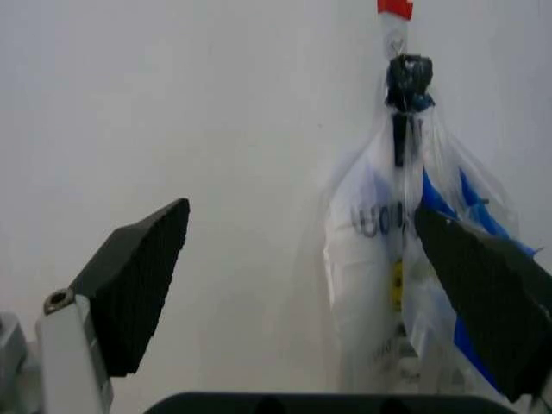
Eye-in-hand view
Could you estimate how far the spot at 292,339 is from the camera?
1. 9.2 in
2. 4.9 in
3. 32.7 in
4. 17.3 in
4
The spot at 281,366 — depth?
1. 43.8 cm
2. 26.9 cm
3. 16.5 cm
1
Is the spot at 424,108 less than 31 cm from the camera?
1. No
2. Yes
1
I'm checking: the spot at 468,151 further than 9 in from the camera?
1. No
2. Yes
2
